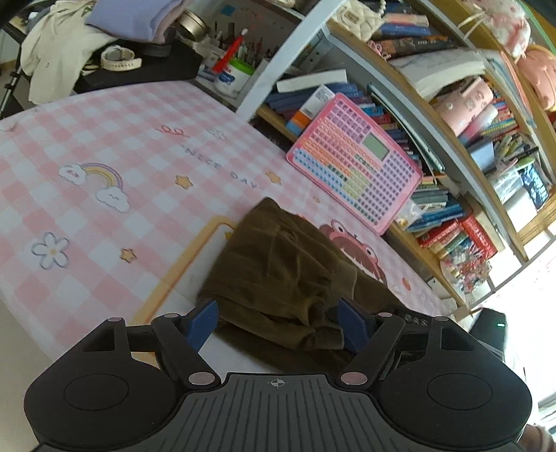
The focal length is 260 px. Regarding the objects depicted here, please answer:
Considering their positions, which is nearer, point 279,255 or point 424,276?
point 279,255

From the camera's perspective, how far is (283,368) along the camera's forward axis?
0.23 meters

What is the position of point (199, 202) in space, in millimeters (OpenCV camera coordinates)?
(-101, -48, 317)

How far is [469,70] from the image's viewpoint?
1.187ft

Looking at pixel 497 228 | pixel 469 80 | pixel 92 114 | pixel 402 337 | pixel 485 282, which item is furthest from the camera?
pixel 485 282

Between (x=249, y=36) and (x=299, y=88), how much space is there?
37.6cm

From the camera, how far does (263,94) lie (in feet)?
1.77

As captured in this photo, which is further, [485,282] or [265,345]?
[485,282]

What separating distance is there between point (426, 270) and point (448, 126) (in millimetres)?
429

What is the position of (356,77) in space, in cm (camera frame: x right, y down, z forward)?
(22.6, -47.8, 62.9)

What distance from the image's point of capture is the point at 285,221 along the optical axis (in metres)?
0.36

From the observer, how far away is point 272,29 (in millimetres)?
652

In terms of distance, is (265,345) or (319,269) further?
(319,269)

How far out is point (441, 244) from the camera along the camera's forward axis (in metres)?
0.76

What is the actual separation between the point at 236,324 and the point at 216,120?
434mm

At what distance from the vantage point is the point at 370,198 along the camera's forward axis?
60.3cm

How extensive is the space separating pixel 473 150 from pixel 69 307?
2.512 ft

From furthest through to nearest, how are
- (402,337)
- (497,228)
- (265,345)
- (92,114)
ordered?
(497,228) > (92,114) > (265,345) > (402,337)

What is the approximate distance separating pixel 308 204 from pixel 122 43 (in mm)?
552

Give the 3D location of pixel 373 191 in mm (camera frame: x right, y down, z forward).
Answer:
(230, -120, 598)

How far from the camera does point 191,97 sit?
503 millimetres

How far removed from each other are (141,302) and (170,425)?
0.18m

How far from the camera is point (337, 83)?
21.54 inches
